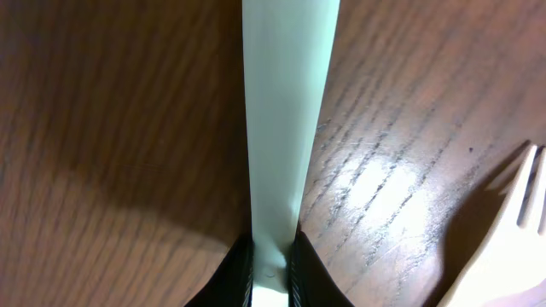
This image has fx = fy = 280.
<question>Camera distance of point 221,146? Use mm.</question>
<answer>about 82 mm</answer>
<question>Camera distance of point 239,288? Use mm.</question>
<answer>about 67 mm</answer>
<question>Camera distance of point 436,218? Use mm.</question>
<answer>about 92 mm</answer>
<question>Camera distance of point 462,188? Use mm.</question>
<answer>about 87 mm</answer>
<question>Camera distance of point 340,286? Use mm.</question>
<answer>about 105 mm</answer>
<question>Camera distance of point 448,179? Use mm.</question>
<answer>about 86 mm</answer>
